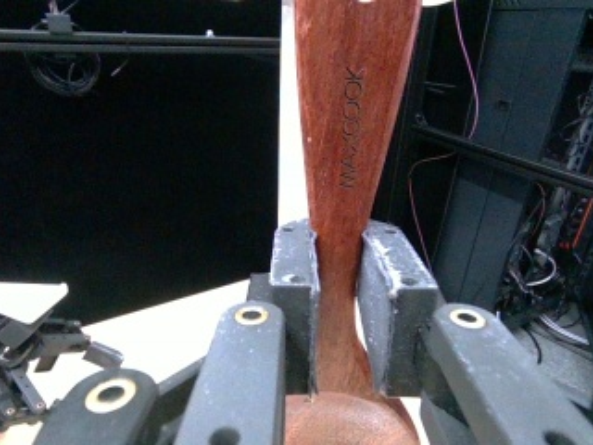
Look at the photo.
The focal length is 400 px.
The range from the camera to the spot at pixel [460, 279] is 1.4 meters.
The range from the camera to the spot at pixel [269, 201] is 1.2 meters.
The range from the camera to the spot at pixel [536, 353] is 1.4 meters.
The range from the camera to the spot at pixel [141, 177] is 1.0 meters.
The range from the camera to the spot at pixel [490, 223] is 1.2 meters.
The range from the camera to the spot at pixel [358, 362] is 0.1 meters.
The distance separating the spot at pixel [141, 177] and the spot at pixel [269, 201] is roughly 0.4 meters.
